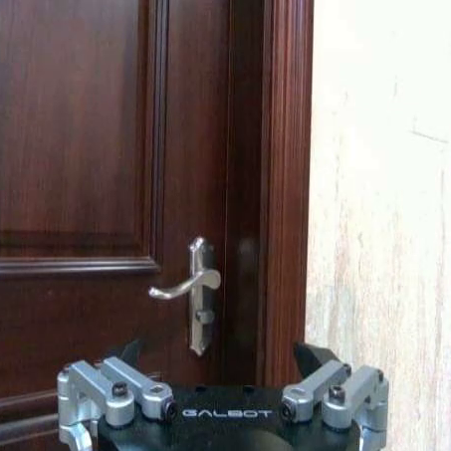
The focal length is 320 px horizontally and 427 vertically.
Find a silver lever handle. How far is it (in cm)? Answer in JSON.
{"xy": [208, 278], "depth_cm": 49.7}
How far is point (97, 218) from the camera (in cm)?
46.9
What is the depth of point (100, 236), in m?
0.472
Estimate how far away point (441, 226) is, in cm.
69.1
